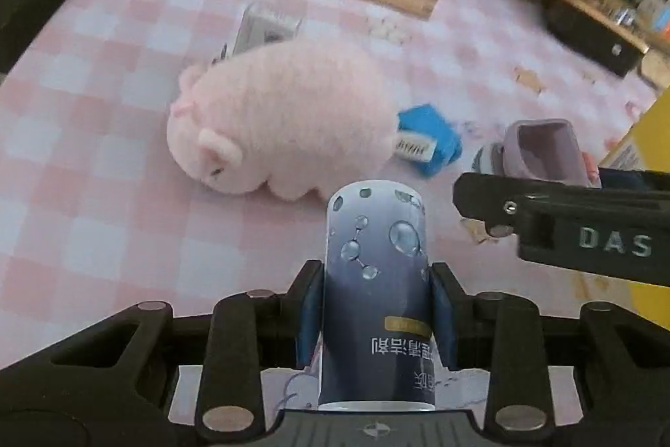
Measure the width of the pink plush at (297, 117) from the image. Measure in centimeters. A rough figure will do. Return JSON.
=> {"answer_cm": 7}
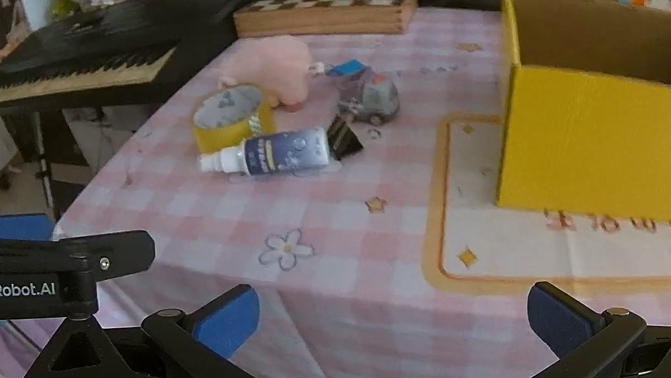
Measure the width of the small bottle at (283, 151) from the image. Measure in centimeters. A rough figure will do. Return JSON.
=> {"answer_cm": 3}
